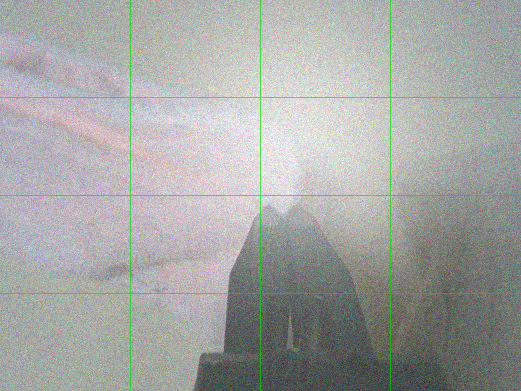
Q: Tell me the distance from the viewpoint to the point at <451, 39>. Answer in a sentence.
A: The camera is separated from the point at <451, 39> by 19.0 cm.
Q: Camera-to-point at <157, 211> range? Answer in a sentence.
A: The depth at the point at <157, 211> is 15.6 cm.
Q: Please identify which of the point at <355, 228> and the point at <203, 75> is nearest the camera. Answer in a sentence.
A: Of the point at <355, 228> and the point at <203, 75>, the shallower in depth is the point at <355, 228>.
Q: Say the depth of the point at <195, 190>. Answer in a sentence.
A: From where the picture was taken, the point at <195, 190> is about 15.3 cm away.
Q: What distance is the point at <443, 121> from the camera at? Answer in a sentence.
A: The camera is separated from the point at <443, 121> by 18.1 cm.
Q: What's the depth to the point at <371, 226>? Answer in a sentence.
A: The camera's distance to the point at <371, 226> comes out to 17.1 cm.
